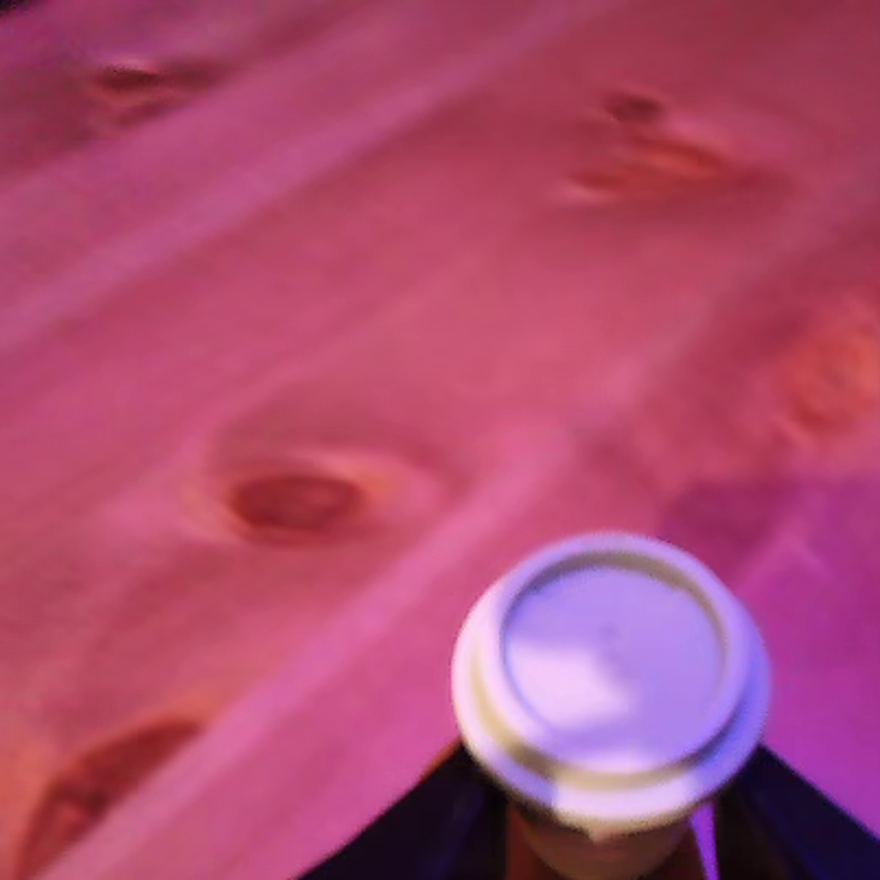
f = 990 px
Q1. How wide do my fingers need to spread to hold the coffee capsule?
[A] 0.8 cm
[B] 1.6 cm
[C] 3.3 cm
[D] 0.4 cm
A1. C

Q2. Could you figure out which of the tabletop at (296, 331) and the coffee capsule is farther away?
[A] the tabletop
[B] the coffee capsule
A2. A

